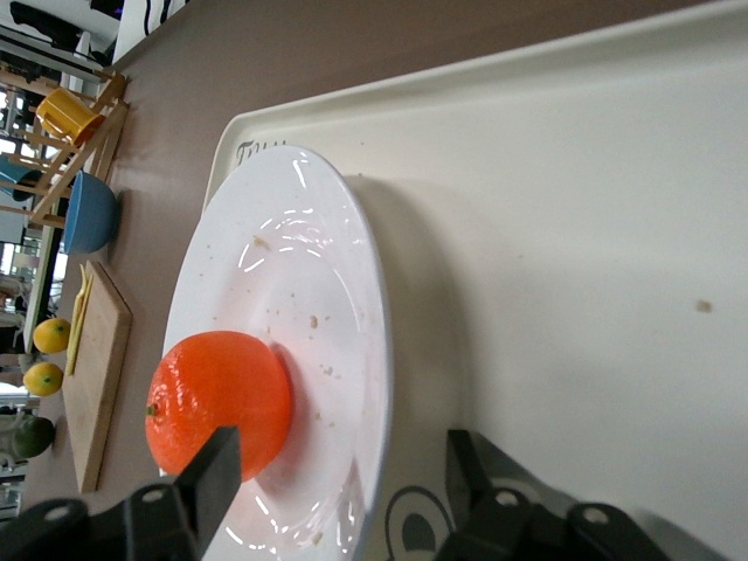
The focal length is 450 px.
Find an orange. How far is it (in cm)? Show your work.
Pixel: (222, 379)
Edge pixels: (147, 398), (291, 410)
Span in pixels = sqrt((291 - 147)**2 + (410 - 398)**2) = 144 px
True span ~ 6.3 cm
Depth = focal length * true span / span in pixels = 450 * 6.3 / 144 = 19.7 cm
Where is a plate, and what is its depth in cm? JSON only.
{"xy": [282, 269], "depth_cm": 23.3}
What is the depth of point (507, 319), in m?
0.140
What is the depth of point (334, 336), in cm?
19.5
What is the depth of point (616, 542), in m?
0.093
